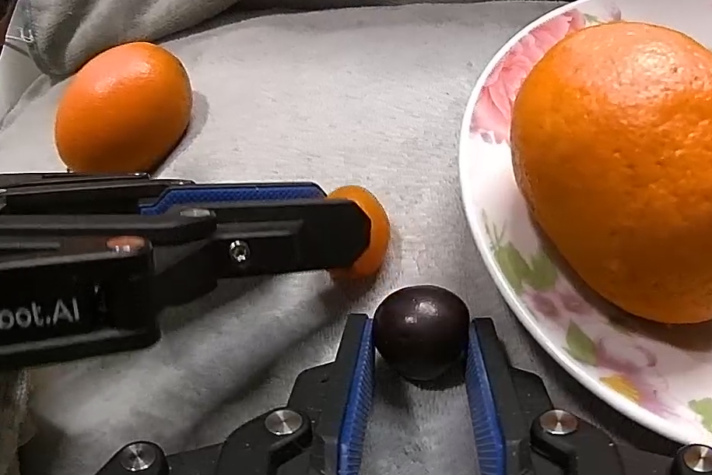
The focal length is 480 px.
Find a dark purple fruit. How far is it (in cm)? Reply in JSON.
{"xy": [419, 324], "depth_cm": 11.1}
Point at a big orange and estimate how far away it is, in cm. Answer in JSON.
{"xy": [644, 159], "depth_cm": 7.7}
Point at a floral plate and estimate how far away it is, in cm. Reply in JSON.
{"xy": [696, 384], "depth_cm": 8.9}
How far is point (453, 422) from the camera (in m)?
0.116
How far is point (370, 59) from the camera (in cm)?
22.2
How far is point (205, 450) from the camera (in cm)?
7.2
